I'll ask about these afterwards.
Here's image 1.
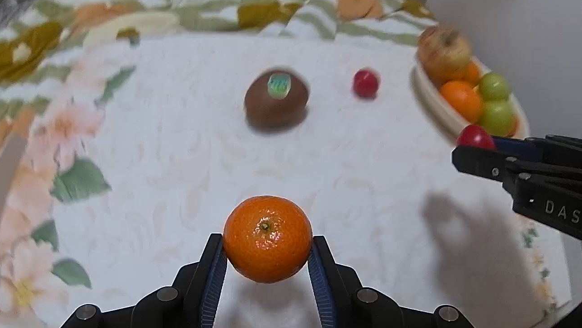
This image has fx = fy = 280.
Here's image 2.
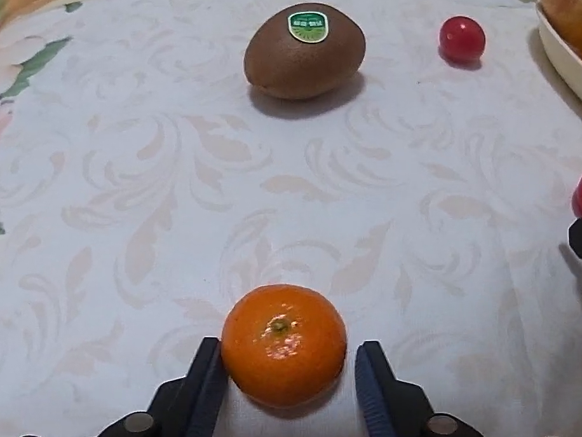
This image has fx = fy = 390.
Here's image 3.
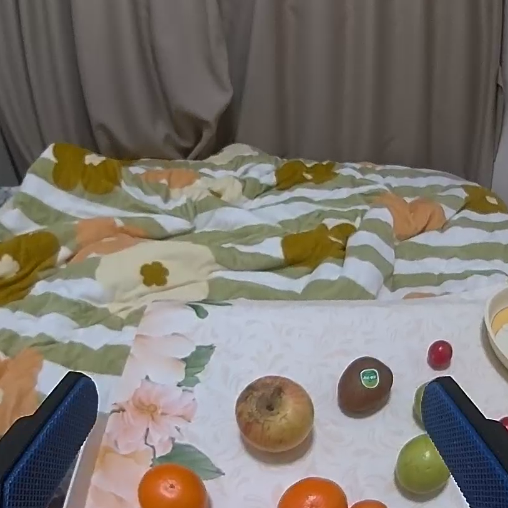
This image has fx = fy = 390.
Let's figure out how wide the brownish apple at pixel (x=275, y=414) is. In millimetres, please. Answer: 69 mm.
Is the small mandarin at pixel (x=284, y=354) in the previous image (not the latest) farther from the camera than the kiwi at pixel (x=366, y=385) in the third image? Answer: No.
